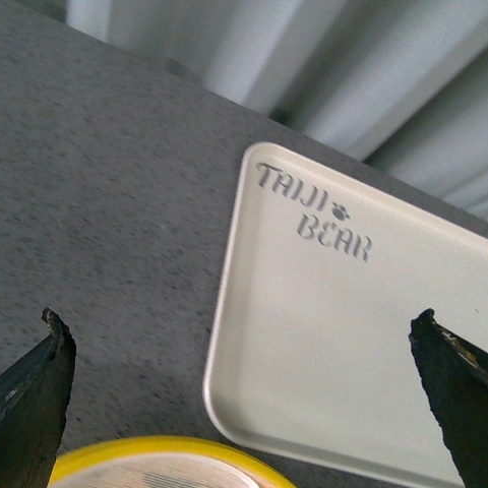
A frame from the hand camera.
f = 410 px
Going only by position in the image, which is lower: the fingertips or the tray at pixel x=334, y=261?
the fingertips

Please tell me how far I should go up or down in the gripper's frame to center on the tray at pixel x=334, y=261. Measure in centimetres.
down: 13.4

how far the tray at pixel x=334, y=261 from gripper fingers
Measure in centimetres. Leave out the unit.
30.9

